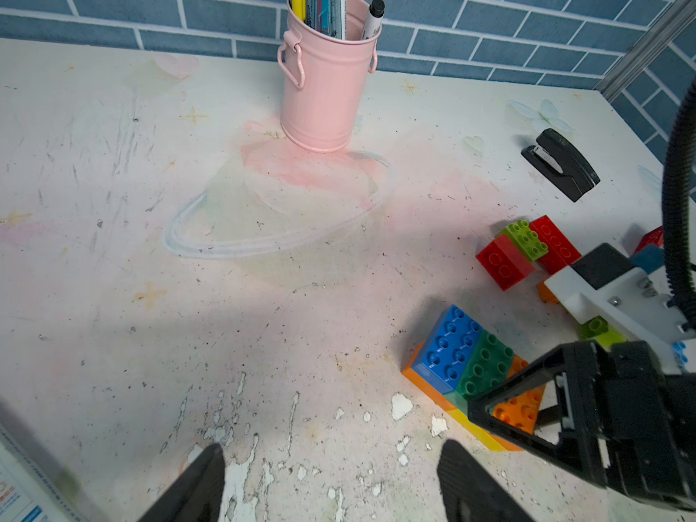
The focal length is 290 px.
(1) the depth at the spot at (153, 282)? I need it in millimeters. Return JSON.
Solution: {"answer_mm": 247}
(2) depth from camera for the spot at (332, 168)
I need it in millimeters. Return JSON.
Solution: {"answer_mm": 361}
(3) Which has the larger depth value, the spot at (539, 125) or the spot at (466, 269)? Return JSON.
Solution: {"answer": "spot at (539, 125)"}
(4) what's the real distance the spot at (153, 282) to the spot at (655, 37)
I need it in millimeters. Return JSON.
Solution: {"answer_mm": 903}
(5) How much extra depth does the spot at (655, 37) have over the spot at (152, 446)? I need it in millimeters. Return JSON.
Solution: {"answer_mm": 402}
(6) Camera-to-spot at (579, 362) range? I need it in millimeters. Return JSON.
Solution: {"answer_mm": 171}
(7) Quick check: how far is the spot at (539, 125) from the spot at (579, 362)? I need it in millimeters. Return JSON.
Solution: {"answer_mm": 480}
